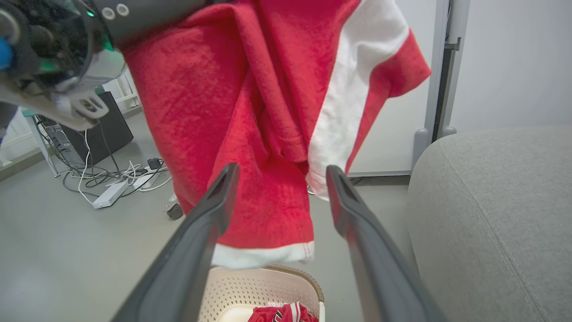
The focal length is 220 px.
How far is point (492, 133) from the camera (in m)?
0.40
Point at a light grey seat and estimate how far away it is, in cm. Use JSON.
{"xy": [489, 195], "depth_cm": 28.2}
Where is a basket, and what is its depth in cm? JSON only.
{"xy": [275, 285], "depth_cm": 47.8}
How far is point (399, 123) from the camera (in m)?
0.71
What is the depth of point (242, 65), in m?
0.12
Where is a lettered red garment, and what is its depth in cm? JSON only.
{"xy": [269, 78], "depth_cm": 11.3}
